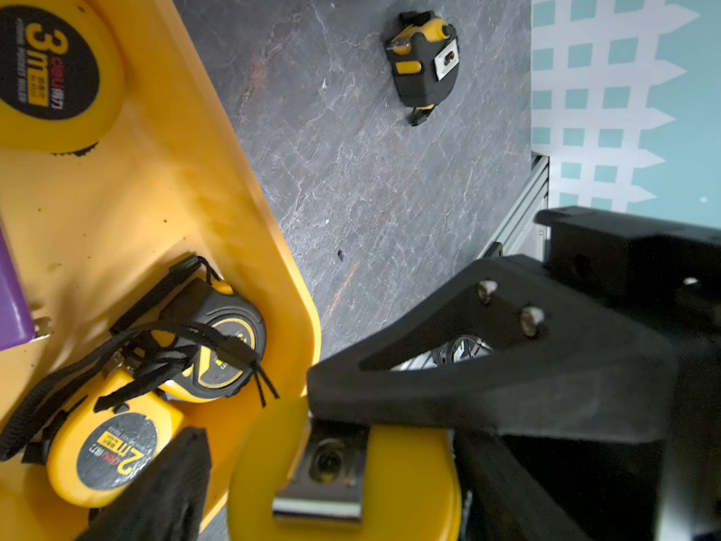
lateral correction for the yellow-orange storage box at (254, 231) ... left 0.036 metres
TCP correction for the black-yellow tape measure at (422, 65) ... right 0.080 metres; up 0.089 metres
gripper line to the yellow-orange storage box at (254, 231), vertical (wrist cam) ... up 0.016 metres
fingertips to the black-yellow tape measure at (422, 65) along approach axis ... 0.245 metres
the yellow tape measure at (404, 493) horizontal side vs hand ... right
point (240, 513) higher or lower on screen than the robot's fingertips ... lower
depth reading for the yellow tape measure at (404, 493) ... 0.074 metres
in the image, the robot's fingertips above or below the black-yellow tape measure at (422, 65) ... below
